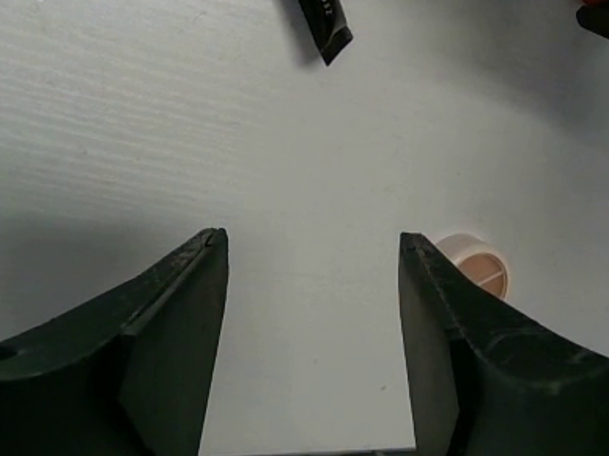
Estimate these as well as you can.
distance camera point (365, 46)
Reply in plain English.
Point (365, 46) has a depth from the camera of 0.265 m.
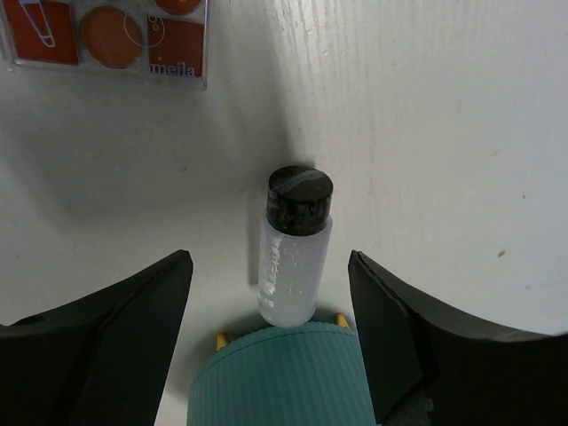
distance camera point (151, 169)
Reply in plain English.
Point (151, 169) has a depth from the camera of 0.156 m.
